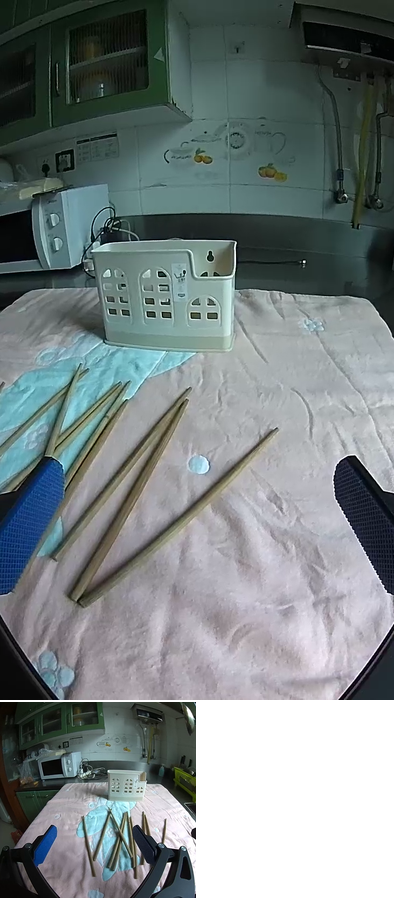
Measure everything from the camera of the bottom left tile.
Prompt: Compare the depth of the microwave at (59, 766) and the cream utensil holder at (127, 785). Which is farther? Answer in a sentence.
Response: The microwave is further away.

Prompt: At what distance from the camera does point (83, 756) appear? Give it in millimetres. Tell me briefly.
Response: Depth: 1107 millimetres.

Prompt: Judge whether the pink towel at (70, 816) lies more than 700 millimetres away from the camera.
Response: No.

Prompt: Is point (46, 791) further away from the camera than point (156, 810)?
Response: Yes.

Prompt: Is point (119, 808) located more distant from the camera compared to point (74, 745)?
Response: No.

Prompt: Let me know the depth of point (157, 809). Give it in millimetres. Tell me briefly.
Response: Depth: 377 millimetres.

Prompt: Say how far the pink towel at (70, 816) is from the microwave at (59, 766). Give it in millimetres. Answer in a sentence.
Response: The distance is about 672 millimetres.

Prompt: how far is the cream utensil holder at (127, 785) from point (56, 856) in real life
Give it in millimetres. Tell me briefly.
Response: Straight line: 400 millimetres.

